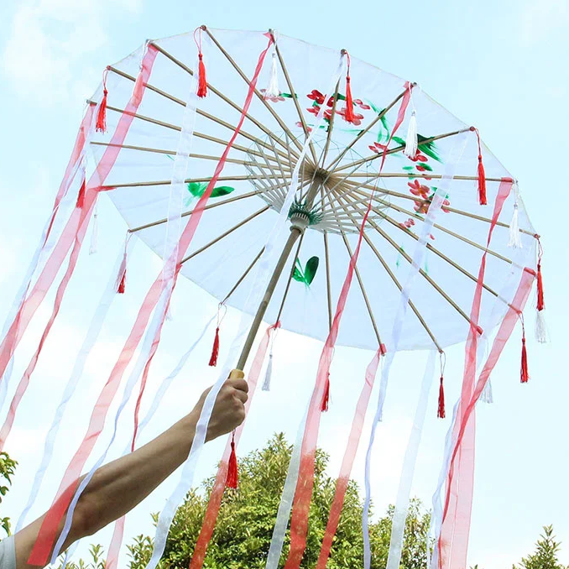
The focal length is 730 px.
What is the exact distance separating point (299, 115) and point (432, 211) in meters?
0.90

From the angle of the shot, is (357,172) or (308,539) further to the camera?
(308,539)

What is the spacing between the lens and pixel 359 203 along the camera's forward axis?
3778mm

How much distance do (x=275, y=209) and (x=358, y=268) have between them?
75 cm

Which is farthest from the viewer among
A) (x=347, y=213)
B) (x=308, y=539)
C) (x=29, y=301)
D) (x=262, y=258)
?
(x=308, y=539)

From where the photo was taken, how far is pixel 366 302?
432 cm

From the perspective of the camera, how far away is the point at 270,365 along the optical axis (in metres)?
4.56

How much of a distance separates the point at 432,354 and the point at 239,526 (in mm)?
6159

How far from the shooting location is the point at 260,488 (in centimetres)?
970

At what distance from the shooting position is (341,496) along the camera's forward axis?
10.1ft

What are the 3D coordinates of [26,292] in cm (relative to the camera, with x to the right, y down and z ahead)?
(-113, 3, 319)

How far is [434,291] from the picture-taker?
4173 millimetres

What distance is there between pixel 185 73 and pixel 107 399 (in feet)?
5.52

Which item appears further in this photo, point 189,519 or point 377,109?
point 189,519

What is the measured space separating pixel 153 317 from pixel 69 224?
2.78 feet

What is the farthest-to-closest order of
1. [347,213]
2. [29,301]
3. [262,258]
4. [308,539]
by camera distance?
1. [308,539]
2. [347,213]
3. [29,301]
4. [262,258]

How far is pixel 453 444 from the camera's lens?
3.18 metres

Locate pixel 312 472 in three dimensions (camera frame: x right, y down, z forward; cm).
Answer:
(12, 81, 312)

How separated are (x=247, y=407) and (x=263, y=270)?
64.9 inches

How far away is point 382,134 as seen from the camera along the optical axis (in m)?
3.65

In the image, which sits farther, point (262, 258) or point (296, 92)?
point (296, 92)

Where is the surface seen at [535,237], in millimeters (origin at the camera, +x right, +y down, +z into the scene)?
(1283, -243, 3721)

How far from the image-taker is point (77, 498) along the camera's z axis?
125cm
